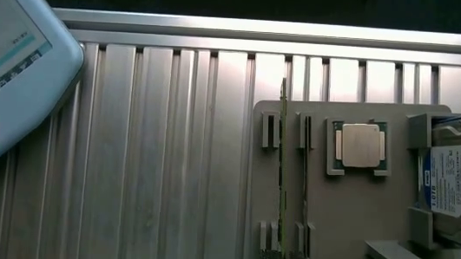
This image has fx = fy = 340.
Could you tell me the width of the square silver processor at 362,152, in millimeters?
Around 39 millimeters across.
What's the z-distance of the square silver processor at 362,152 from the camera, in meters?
About 0.337 meters from the camera.
